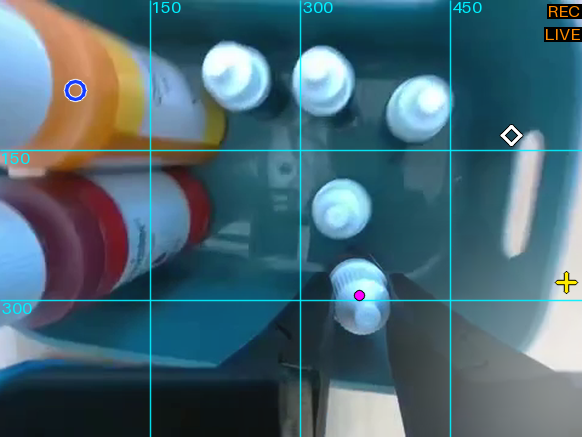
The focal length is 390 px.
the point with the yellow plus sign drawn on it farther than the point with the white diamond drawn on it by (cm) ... 3.4
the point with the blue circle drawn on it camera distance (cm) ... 8.0
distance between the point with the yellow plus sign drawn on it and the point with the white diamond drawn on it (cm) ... 7.2
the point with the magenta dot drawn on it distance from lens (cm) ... 9.7
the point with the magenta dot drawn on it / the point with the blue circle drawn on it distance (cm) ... 7.6
